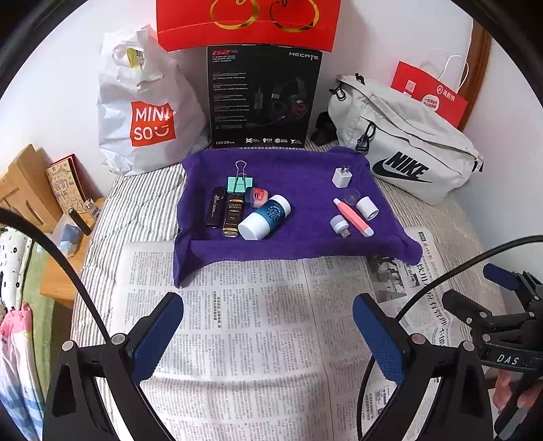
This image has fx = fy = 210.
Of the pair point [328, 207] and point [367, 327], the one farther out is point [328, 207].
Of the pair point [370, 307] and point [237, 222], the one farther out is point [237, 222].
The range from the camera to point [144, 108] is 25.5 centimetres.
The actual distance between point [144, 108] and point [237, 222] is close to 25.7 centimetres.
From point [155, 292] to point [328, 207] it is 29.7 centimetres.
